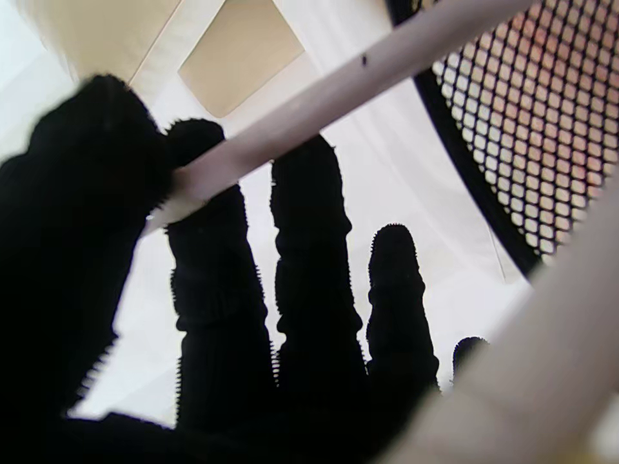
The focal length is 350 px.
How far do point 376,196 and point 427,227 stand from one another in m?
0.066

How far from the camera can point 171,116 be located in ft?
1.225

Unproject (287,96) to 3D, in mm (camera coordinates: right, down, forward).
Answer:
(-22, -140, 367)

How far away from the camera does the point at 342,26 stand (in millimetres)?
345

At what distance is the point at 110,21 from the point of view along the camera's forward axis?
0.342 meters

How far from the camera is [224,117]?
14.62 inches

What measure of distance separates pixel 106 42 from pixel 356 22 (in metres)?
0.244

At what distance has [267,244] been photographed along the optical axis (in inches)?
16.11

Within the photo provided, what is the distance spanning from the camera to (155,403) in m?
0.525

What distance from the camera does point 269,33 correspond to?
35.5 cm

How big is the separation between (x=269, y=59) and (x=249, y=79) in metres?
0.028

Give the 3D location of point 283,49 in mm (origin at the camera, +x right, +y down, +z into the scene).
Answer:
(-26, -184, 358)

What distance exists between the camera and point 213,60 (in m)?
0.361

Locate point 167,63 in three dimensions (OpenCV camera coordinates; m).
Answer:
(-0.144, -0.171, 0.360)

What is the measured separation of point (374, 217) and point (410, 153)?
7.8 centimetres

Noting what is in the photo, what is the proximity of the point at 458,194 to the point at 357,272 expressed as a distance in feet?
0.456

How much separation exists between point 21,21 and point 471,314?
56.3cm

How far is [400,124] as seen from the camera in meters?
0.365
